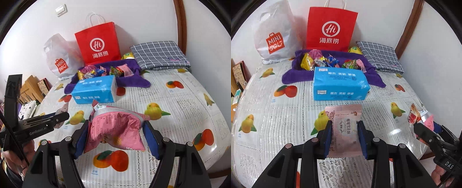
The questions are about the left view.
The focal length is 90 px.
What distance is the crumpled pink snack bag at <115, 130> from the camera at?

around 90 mm

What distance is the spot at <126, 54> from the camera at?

around 491 mm

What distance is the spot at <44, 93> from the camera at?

around 753 mm

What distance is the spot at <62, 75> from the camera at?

around 515 mm

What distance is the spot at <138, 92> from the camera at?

around 308 mm

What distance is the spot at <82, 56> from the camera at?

around 474 mm

